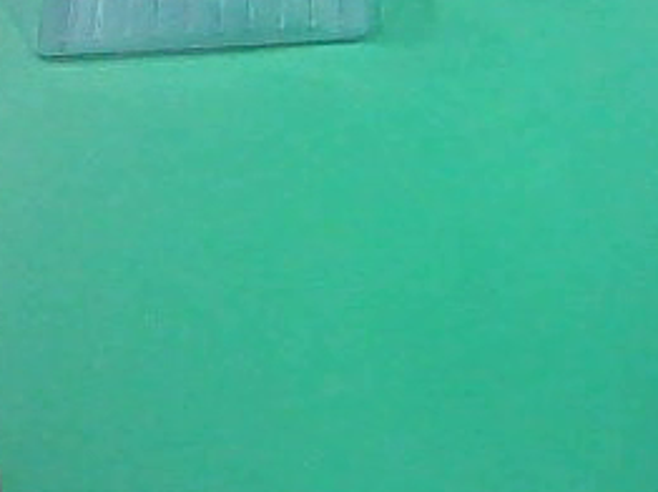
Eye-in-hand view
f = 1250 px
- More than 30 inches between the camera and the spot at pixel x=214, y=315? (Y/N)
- N.
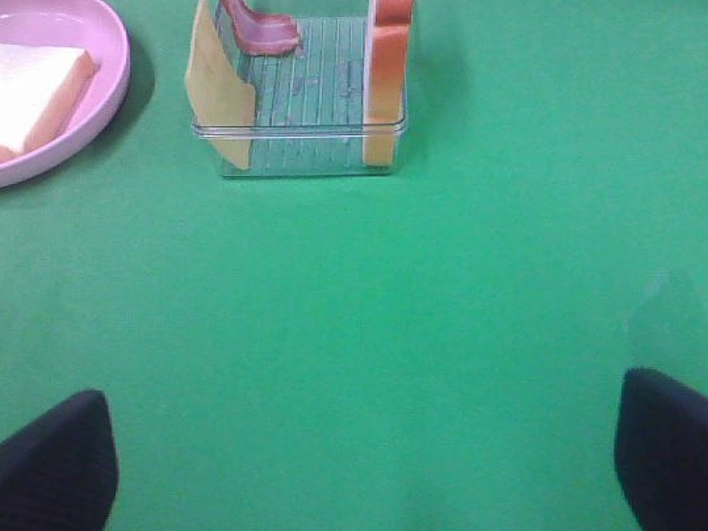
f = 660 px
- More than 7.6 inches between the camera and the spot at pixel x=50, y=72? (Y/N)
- Y.
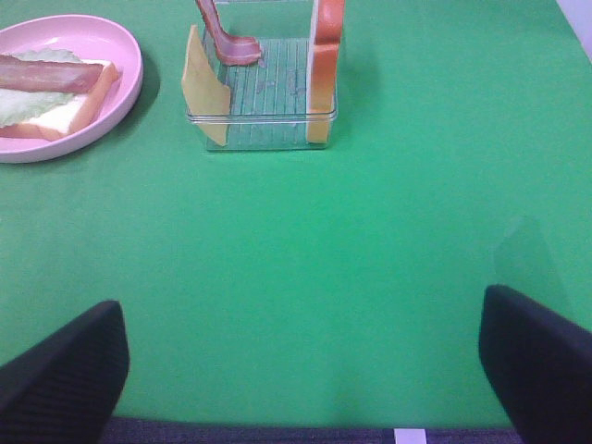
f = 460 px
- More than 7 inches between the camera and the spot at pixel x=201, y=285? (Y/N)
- Y.
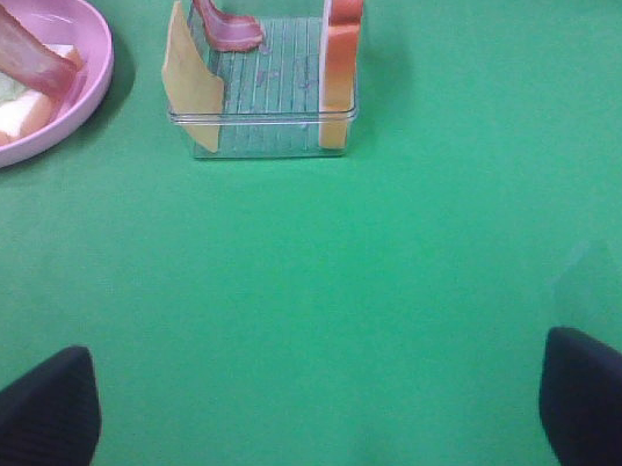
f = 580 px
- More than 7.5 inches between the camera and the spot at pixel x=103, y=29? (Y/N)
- Y.
